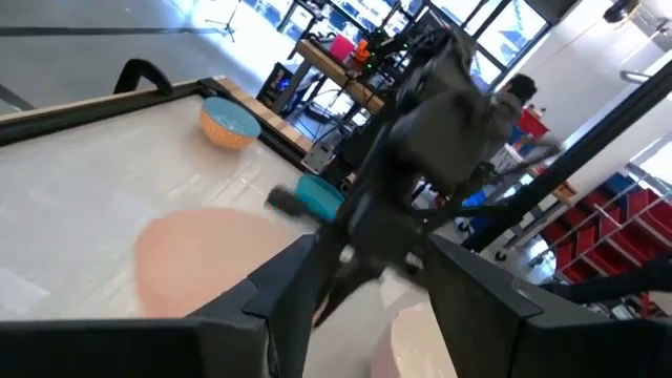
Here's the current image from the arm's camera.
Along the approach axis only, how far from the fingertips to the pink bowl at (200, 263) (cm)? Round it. approximately 29 centimetres
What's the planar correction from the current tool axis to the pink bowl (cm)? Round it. left by 19 centimetres, then down by 18 centimetres
